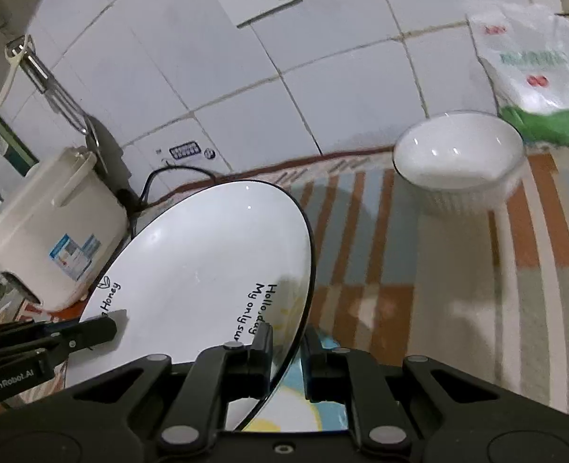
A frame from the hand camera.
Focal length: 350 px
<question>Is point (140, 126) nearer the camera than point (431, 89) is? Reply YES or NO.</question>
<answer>NO</answer>
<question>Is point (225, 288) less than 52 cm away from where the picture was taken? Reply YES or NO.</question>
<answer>YES</answer>
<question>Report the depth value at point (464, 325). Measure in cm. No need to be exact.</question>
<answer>approximately 22 cm</answer>
